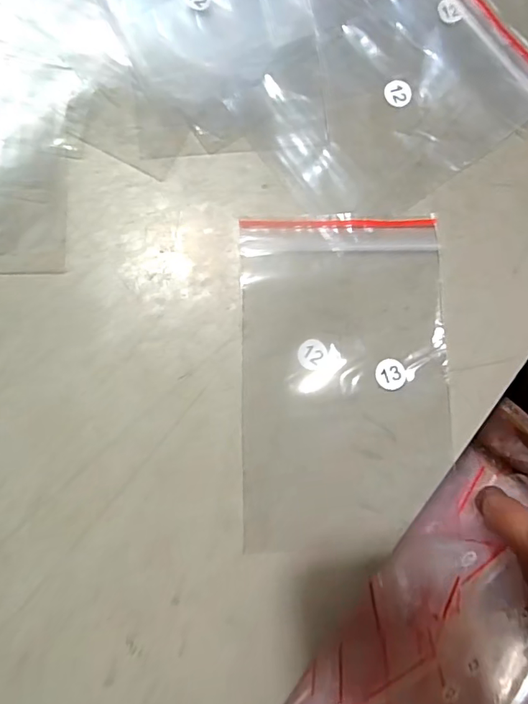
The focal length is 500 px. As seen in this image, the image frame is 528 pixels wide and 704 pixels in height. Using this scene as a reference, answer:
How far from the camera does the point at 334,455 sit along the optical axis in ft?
0.535

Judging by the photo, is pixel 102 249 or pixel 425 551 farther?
pixel 425 551

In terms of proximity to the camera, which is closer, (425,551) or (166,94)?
(166,94)

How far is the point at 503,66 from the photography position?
0.174m

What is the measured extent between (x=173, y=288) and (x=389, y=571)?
0.620ft

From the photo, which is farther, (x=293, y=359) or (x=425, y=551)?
(x=425, y=551)

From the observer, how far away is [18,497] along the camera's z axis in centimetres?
16.3

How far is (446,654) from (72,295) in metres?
0.263

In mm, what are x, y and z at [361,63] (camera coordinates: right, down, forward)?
(36, -106, 174)

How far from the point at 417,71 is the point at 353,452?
140mm

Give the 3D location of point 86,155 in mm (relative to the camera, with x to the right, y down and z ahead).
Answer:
(-62, -69, 171)

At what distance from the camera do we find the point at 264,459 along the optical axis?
162 mm

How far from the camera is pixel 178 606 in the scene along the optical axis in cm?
15.8

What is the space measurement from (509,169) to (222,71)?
109mm

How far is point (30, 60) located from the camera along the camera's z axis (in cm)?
17.4

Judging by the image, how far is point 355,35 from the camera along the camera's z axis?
174mm

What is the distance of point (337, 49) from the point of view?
174mm

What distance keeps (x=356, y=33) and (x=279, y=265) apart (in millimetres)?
93

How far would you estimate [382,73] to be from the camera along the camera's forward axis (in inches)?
6.87

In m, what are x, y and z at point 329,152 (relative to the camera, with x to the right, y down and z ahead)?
(0.024, -0.071, 0.170)

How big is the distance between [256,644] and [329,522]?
0.041m
